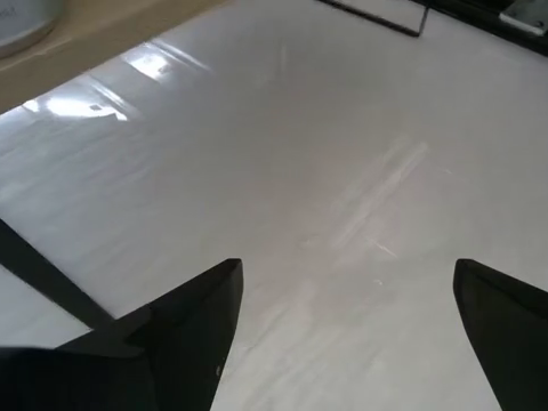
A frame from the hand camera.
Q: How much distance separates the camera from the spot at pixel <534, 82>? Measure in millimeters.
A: 346 millimeters
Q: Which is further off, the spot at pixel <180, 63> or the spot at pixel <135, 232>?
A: the spot at pixel <180, 63>
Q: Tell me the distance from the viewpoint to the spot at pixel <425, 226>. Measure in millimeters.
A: 251 millimeters
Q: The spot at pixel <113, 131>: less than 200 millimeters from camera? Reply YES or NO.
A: NO
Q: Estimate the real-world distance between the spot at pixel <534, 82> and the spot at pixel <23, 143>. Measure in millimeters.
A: 467 millimeters
